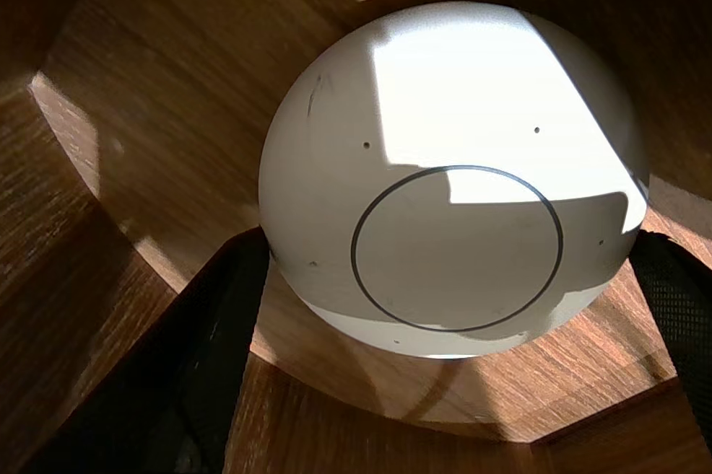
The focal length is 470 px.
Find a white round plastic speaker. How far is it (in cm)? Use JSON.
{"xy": [454, 172], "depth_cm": 8.7}
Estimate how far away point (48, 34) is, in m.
0.12
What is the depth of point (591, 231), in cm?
9.6
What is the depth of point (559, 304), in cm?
10.6
